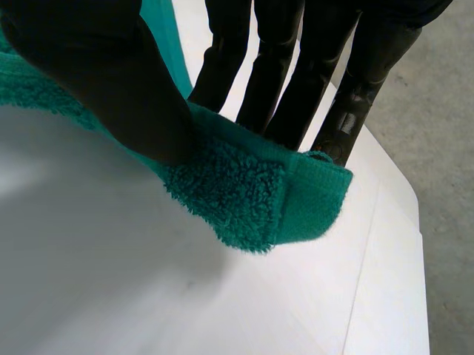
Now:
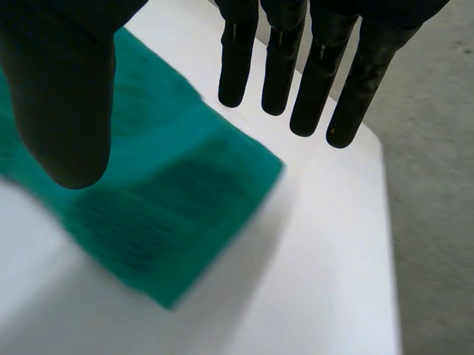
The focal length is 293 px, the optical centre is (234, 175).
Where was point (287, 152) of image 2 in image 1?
[368, 240]
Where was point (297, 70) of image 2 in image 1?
[365, 123]
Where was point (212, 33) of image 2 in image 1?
hidden
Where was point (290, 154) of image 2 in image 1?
[369, 241]
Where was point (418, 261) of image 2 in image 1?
[438, 322]
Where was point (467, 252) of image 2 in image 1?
out of view
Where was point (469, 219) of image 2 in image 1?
out of view
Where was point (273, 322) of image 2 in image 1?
out of view
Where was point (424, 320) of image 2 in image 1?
out of view
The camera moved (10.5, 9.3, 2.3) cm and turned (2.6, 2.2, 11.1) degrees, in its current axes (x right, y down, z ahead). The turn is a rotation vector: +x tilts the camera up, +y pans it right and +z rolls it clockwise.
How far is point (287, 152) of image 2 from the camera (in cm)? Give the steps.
Same point in image 1: (368, 240)
Lens distortion: small
Without the rotation = (368, 240) rotated by (-2.6, -2.2, -11.1) degrees = (367, 227)
Disparity in x = 367 - 287 = 80 px
Pixels from centre = 367 - 234 = 133 px
Depth = (focal length * move right - pixels from centre * move ahead) / disparity = (293 * 10.5 - 133 * 2.3) / 80 = (3076.5 - 305.9) / 80 = 2770.6 / 80 = 34.6 cm
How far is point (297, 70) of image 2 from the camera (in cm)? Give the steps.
Same point in image 1: (365, 123)
Lens distortion: small
Without the rotation = (365, 123) rotated by (-2.6, -2.2, -11.1) degrees = (340, 115)
Disparity in y = 115 - 70 = 45 px
Pixels from centre = 115 - 175 = -60 px
Depth = (focal length * move down - pixels from centre * move ahead) / disparity = (293 * 9.3 - (-60) * 2.3) / 45 = (2724.9 - (-138)) / 45 = 2862.9 / 45 = 63.6 cm
